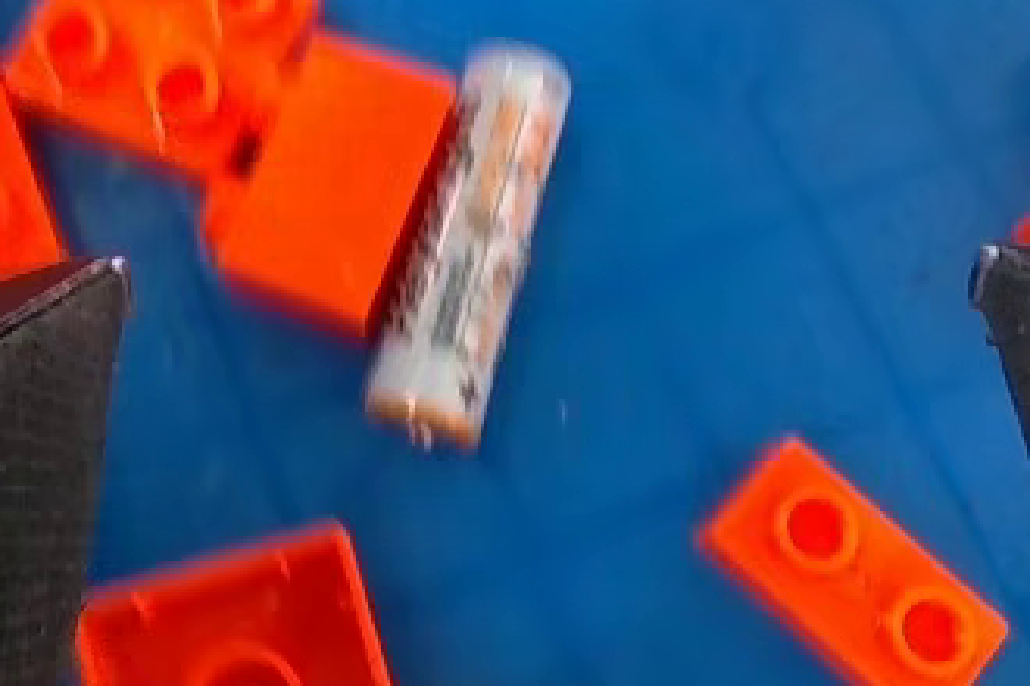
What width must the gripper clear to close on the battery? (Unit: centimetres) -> about 1.4 cm
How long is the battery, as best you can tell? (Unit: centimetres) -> about 5.3 cm
